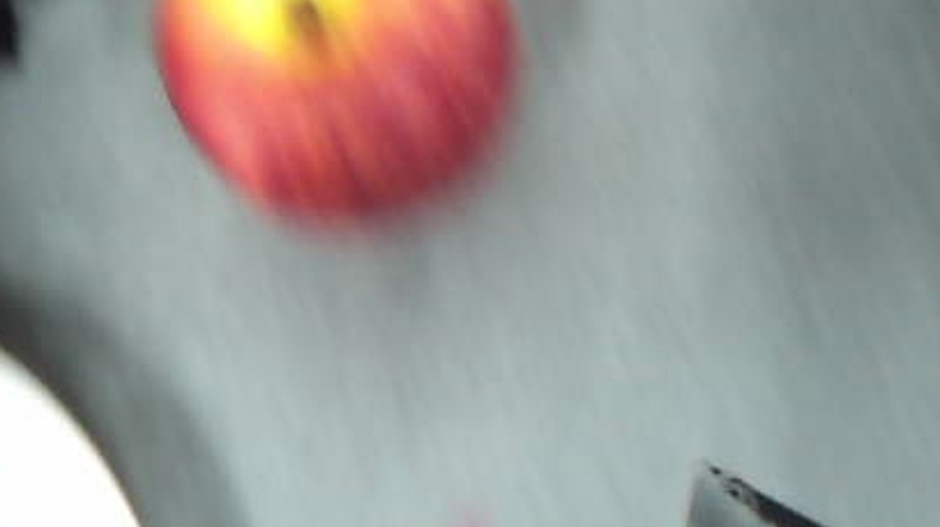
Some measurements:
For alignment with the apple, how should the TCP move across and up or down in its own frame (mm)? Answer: left 3, up 48
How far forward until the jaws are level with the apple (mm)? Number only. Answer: 84
